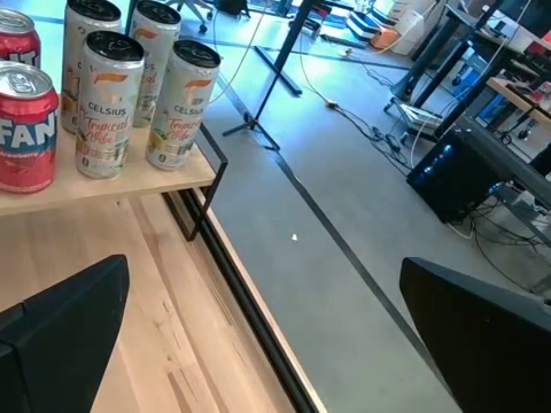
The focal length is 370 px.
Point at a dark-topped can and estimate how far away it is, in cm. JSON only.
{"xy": [194, 61], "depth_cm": 39.2}
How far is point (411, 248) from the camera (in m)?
2.32
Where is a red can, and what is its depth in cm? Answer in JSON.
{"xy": [4, 39], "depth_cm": 36.1}
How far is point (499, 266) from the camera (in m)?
2.53
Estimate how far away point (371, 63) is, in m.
4.63
